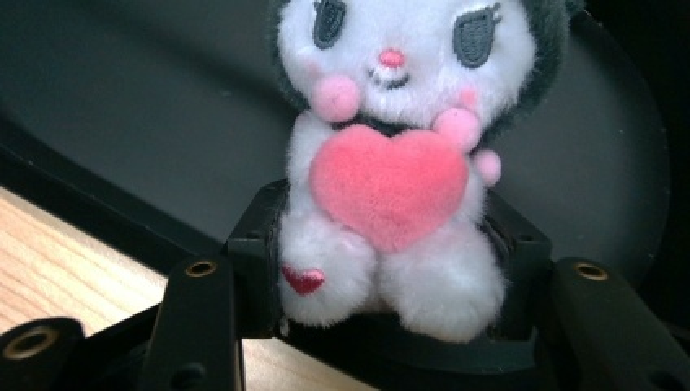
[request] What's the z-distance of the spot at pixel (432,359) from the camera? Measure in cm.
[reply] 12.1
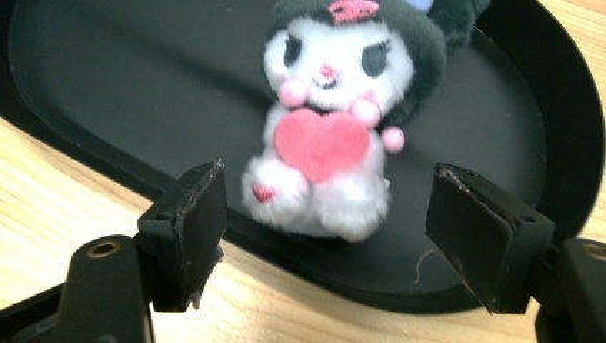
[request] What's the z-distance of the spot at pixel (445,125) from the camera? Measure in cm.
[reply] 15.5
